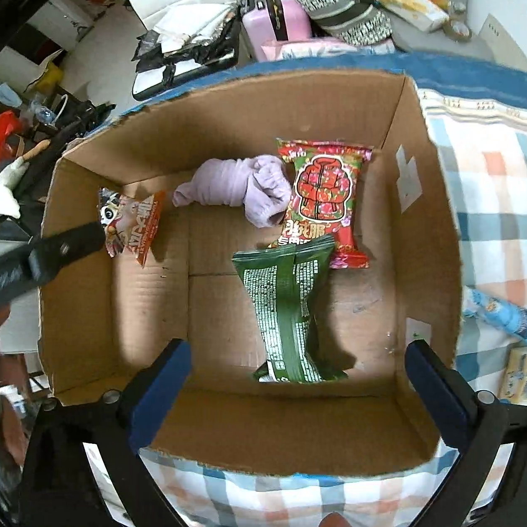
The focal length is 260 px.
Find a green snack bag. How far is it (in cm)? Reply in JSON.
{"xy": [291, 309], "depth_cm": 17.3}
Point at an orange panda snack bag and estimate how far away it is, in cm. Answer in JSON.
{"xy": [132, 226], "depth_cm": 21.0}
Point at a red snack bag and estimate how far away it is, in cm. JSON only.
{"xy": [324, 197], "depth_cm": 19.8}
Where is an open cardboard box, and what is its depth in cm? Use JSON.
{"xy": [428, 218], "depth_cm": 14.1}
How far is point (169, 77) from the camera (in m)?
0.615
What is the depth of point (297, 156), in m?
0.200
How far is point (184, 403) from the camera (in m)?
0.194
